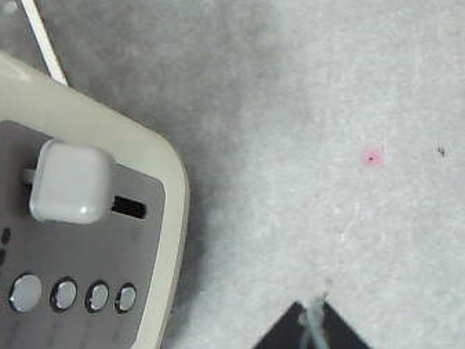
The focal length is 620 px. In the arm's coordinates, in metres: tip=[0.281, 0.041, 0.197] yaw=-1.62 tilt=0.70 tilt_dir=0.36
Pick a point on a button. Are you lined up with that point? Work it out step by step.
Button: at (26, 291)
Spot straight below the gripper: (437, 341)
Offset right in the image ≈ -0.131 m
Offset up in the image ≈ 0.014 m
Image right, in the arm's axes = (cos(yaw), sin(yaw)) = (cos(-1.62), sin(-1.62)) = (-0.049, -0.999)
Image up, in the arm's axes = (-sin(yaw), cos(yaw)) = (0.999, -0.049)
Move = offset right × image right + offset up × image up = -0.131 × (-0.049, -0.999) + 0.014 × (0.999, -0.049) = (0.020, 0.130) m
Target = tip + move = (0.281, 0.041) + (0.020, 0.130) = (0.301, 0.171) m
Length of the move = √(0.020² + 0.130²) = 0.132 m
Lined up (within 0.02 m)? 0.132 ≥ 0.02, so no
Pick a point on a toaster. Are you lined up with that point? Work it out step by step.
Toaster: at (29, 210)
Spot straight below the gripper: (437, 341)
Offset right in the image ≈ -0.126 m
Offset up in the image ≈ 0.042 m
Image right, in the arm's axes = (cos(yaw), sin(yaw)) = (cos(-1.62), sin(-1.62)) = (-0.049, -0.999)
Image up, in the arm's axes = (-sin(yaw), cos(yaw)) = (0.999, -0.049)
Move = offset right × image right + offset up × image up = -0.126 × (-0.049, -0.999) + 0.042 × (0.999, -0.049) = (0.048, 0.124) m
Target = tip + move = (0.281, 0.041) + (0.048, 0.124) = (0.329, 0.165) m
Length of the move = √(0.048² + 0.124²) = 0.133 m
Lined up (within 0.02 m)? 0.133 ≥ 0.02, so no
